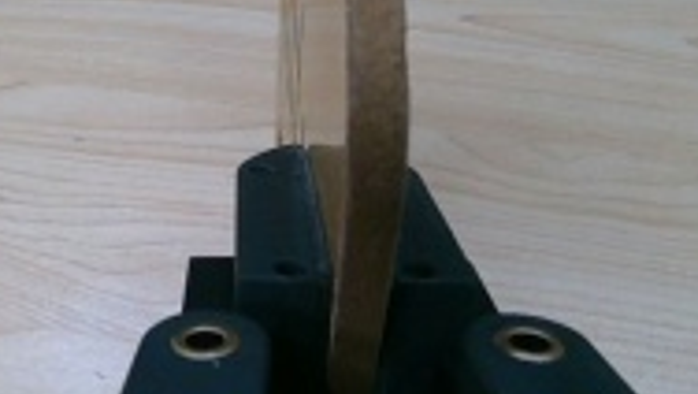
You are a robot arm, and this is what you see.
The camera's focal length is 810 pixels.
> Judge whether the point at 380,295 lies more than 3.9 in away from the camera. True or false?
false
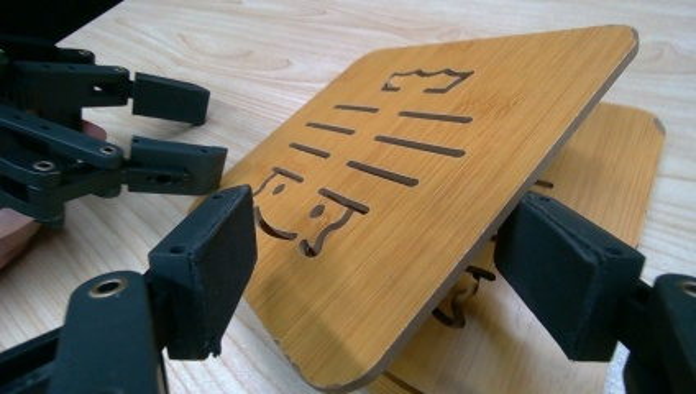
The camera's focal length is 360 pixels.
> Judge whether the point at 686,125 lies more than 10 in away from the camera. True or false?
false
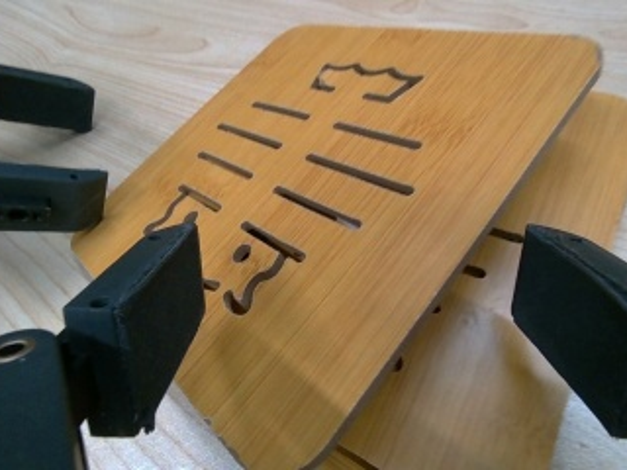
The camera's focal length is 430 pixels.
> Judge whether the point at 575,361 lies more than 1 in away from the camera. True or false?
true
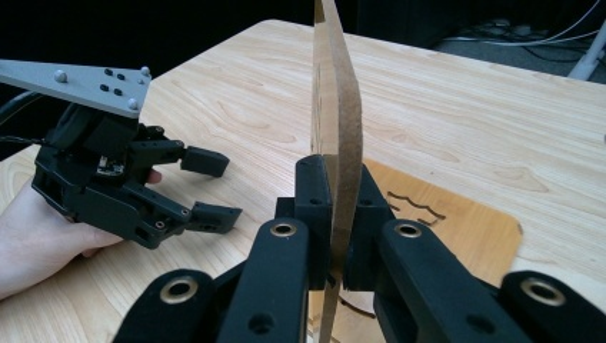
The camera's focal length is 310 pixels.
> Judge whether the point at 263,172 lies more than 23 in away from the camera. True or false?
false
